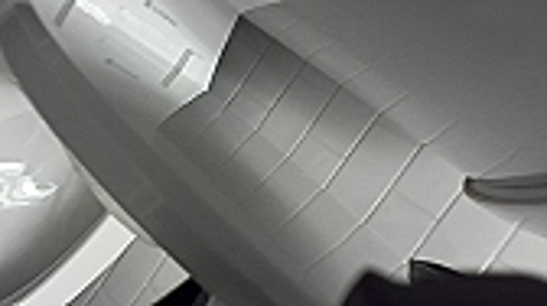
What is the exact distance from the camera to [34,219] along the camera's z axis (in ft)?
1.411

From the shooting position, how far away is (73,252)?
1.477 feet

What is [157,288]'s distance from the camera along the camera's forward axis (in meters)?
0.562

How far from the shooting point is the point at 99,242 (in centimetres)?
45.8
